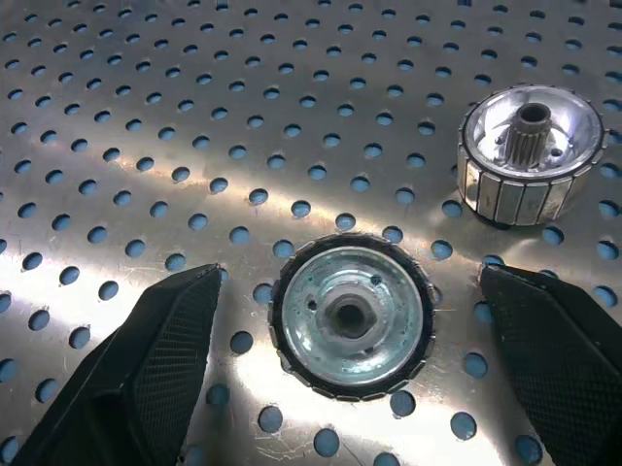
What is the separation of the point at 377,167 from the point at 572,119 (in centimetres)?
5.7

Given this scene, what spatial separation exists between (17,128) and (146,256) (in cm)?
9.1

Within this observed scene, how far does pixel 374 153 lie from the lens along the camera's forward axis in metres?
0.138

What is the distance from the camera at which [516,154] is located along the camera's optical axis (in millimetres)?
105

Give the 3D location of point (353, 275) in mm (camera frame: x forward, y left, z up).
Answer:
(107, -13, -12)

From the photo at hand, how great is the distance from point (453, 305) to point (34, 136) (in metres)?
0.167

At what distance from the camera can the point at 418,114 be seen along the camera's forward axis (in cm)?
14.4

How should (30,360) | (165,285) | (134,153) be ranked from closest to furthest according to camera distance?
1. (165,285)
2. (30,360)
3. (134,153)

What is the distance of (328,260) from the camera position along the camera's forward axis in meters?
0.110

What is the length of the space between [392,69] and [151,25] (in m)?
0.117

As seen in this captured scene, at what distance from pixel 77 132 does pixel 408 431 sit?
0.157 metres

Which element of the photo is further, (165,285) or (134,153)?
(134,153)

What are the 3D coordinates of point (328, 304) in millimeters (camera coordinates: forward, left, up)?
(104, -6, -19)

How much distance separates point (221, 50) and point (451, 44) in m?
0.100

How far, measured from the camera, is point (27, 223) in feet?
0.430

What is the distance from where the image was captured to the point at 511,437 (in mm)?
92

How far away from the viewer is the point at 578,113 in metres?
0.104

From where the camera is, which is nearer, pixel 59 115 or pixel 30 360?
pixel 30 360

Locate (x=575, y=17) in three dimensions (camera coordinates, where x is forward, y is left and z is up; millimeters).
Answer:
(167, -118, 94)

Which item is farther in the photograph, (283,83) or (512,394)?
(283,83)

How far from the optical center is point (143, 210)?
131 millimetres

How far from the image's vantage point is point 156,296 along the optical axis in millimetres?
80

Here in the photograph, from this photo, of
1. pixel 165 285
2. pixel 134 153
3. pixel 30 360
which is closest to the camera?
pixel 165 285
